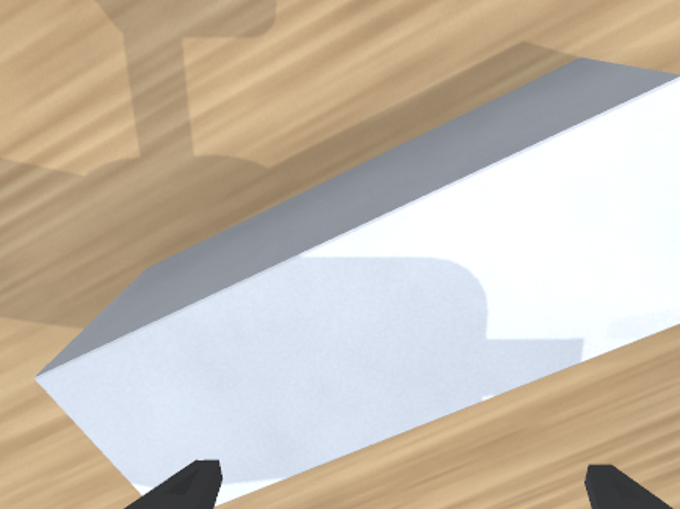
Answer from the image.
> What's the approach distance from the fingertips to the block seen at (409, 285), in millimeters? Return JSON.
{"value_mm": 34}
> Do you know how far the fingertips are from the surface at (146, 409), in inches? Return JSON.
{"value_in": 2.7}
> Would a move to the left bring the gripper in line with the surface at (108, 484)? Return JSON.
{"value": true}
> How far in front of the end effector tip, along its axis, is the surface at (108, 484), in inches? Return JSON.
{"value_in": 3.4}
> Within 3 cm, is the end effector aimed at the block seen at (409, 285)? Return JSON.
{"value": true}
